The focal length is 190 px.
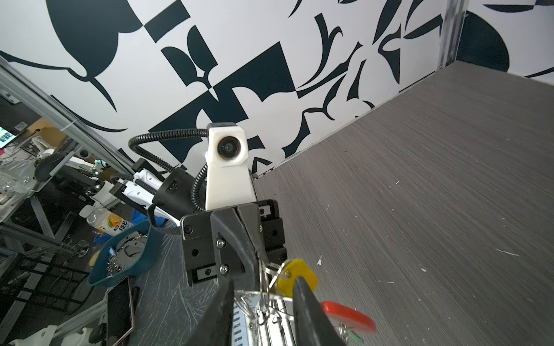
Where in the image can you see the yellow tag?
[295,274]

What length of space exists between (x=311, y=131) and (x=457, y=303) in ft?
1.736

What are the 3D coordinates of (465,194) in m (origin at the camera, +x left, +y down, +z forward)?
(-0.389, 0.034, 0.374)

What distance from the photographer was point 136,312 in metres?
0.551

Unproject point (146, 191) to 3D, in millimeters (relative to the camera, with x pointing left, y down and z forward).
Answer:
(177, 23, 293)

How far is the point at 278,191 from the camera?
590 mm

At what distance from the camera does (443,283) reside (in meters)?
0.315

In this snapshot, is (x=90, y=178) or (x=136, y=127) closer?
(x=136, y=127)

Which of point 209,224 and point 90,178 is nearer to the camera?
point 209,224

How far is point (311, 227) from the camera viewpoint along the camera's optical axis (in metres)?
0.474

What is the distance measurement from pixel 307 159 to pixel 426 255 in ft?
1.179

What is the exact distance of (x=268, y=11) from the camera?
1.502 ft

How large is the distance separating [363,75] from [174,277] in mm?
813

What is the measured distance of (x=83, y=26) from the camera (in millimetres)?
399

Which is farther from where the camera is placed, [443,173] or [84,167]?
[84,167]

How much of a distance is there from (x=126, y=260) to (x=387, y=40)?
1.048 m

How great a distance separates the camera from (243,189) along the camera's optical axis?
0.205 metres

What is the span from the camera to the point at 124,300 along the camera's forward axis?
1.849ft
